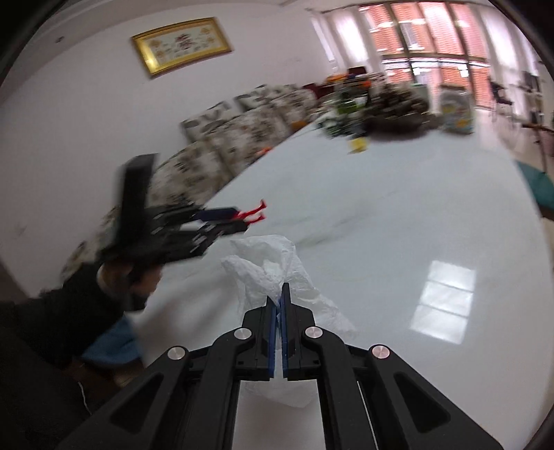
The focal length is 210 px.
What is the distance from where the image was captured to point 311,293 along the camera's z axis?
13.9cm

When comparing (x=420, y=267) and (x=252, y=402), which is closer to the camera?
(x=252, y=402)

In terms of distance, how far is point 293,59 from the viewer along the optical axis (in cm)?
207.6

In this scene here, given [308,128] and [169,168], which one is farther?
[169,168]

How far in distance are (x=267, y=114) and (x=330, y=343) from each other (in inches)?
82.63

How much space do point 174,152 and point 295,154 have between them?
127.9 cm

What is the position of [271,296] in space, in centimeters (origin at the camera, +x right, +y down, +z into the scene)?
(-0.4, 3.1, 11.9)

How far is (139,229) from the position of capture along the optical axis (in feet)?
0.600

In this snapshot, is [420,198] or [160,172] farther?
[160,172]

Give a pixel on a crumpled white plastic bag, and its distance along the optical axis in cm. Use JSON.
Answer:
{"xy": [273, 267], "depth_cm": 14.1}

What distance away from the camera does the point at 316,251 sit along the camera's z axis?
11.59 inches

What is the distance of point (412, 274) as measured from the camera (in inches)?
8.21

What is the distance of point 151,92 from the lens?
1.149 meters

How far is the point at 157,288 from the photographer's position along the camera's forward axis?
378 millimetres

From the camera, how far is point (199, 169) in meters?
1.411

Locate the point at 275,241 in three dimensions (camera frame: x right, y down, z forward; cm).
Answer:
(-0.3, 0.0, 15.2)

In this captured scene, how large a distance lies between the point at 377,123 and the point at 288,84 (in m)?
2.182

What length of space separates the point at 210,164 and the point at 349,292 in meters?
1.510
